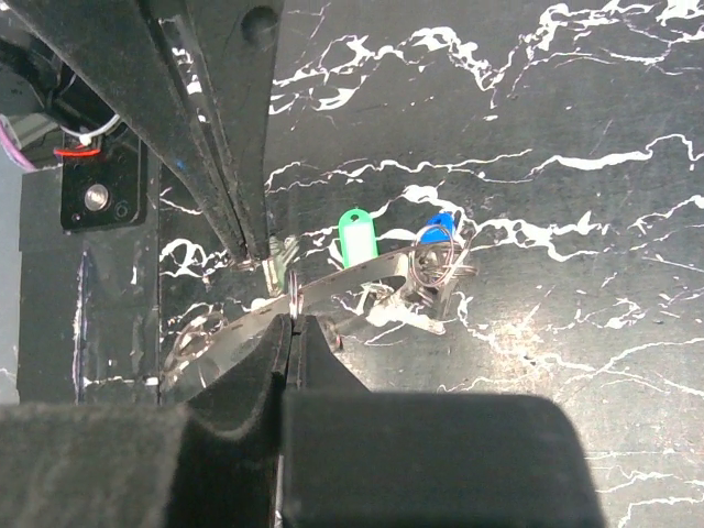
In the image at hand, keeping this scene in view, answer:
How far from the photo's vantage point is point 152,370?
320 mm

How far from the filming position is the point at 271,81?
106 millimetres

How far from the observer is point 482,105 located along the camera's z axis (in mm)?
304

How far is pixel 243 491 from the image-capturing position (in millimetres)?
54

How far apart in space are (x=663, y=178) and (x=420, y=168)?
0.441ft

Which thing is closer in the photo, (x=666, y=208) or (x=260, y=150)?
(x=260, y=150)

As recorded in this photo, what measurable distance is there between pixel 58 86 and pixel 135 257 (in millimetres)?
122

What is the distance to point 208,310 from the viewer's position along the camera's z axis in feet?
1.039

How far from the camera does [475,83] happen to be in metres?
0.307

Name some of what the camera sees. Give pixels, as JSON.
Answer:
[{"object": "keyring", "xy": [292, 289]}]

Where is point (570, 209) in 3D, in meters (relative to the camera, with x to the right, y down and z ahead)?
(0.125, -0.031, 0.284)

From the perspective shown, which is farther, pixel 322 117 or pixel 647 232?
pixel 322 117

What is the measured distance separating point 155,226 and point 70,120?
9.4 cm

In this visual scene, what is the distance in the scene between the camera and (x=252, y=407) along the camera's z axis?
2.96 inches

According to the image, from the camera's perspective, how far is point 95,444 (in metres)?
0.031

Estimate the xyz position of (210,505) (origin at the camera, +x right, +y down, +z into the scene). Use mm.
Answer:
(-13, 22, 43)

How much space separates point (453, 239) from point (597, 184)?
0.284 feet

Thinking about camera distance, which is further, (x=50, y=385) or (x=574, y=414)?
(x=50, y=385)
